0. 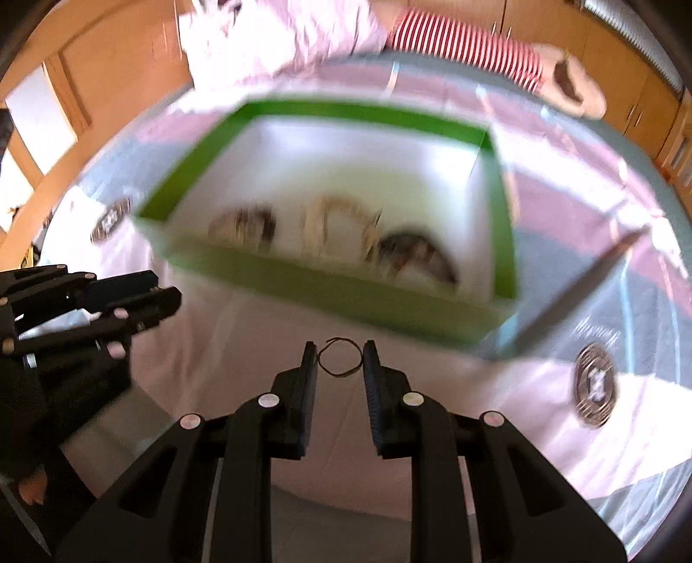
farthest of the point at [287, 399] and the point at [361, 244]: The point at [361, 244].
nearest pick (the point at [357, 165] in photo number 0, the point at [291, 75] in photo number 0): The point at [357, 165] in photo number 0.
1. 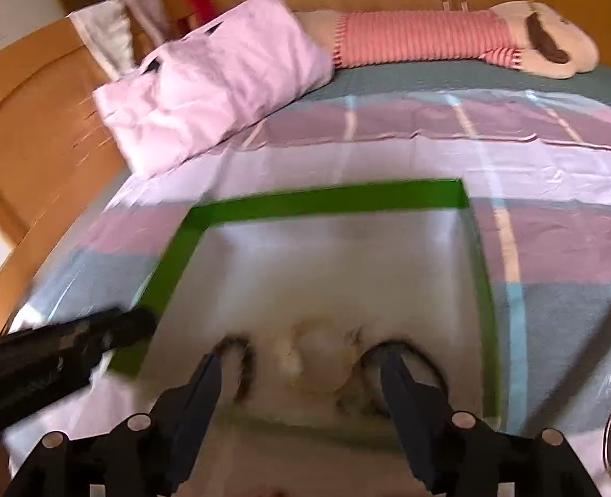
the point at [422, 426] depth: 0.07 m.
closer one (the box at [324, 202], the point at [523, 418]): The point at [523, 418].
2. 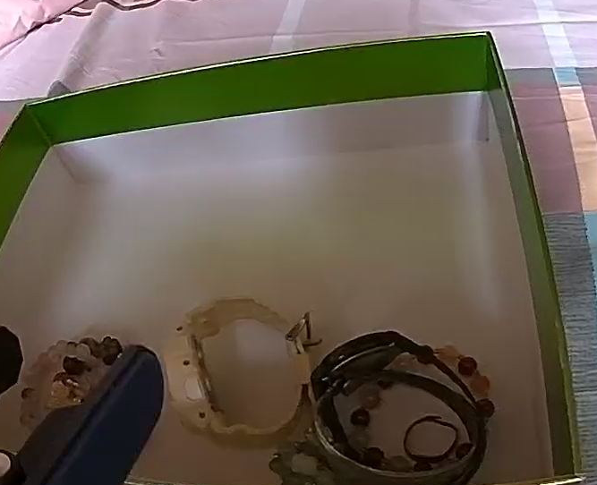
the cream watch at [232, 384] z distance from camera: 0.24 m.
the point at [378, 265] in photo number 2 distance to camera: 0.26 m.
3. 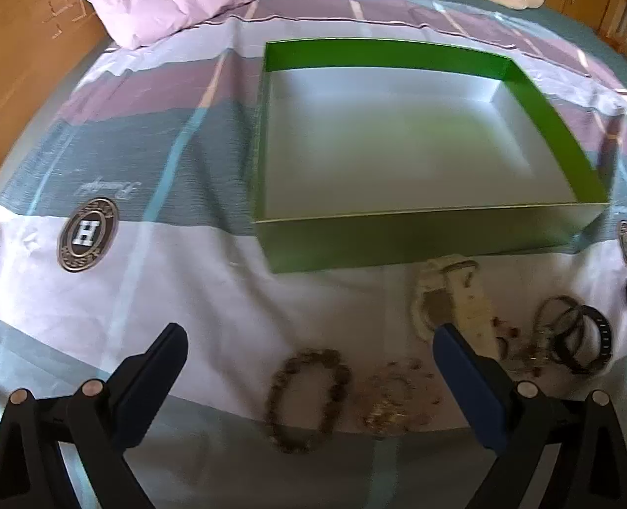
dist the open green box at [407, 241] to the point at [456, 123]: 0.19 m.
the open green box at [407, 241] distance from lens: 0.19 m.
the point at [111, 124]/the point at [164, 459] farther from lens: The point at [111, 124].
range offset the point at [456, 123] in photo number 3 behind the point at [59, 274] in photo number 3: 0.06 m.
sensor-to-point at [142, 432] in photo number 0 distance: 0.15 m.
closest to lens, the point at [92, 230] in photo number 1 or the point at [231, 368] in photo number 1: The point at [231, 368] in photo number 1.
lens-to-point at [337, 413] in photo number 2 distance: 0.21 m.
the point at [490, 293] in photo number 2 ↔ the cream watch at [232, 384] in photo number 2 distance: 0.12 m.
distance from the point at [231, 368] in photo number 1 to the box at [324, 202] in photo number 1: 0.17 m.
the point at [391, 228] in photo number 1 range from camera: 0.31 m.
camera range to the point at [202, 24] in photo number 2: 0.46 m.
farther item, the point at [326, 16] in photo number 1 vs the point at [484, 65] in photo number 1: The point at [326, 16] in photo number 1.
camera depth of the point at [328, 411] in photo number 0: 0.16 m.
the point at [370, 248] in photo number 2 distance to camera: 0.27 m.
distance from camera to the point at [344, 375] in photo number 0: 0.17 m.
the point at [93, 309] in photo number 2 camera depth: 0.29 m.
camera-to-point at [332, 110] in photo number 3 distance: 0.29 m.
